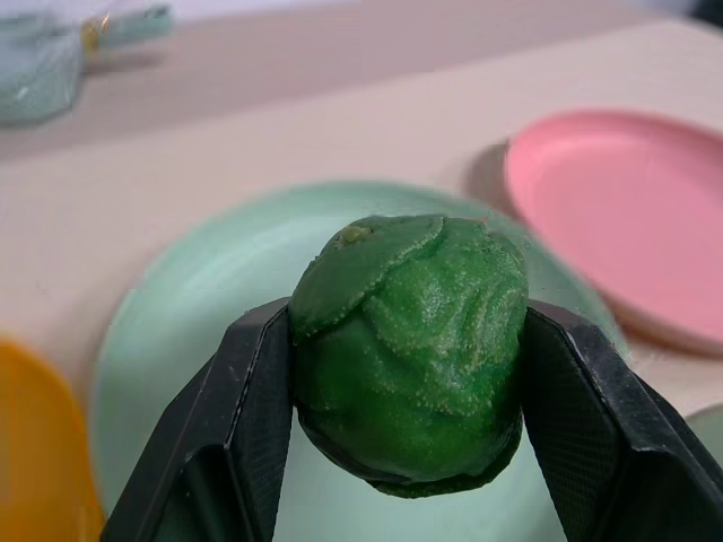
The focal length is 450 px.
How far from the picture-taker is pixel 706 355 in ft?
0.641

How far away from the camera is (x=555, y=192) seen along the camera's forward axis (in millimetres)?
260

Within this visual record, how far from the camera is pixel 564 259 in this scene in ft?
0.651

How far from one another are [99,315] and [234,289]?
58 millimetres

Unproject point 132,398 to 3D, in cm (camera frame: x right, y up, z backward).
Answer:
(-7.9, -4.4, -15.2)

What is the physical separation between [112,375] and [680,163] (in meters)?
0.348

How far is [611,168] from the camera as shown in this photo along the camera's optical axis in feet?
0.933

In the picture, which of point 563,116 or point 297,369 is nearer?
point 297,369

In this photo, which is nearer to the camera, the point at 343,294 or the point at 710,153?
the point at 343,294

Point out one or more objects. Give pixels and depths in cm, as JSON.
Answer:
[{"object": "green ball", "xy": [409, 350], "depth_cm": 7.4}]

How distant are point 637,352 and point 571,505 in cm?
15.0

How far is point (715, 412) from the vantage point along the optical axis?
0.175 meters

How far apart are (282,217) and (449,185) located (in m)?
0.106

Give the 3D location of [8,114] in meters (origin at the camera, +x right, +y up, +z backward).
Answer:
(-0.230, 0.103, -0.285)

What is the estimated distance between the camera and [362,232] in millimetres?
95

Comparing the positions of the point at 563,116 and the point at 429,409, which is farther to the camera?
the point at 563,116

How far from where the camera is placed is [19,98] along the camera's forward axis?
29.0cm

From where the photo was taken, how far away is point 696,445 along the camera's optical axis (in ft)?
0.198
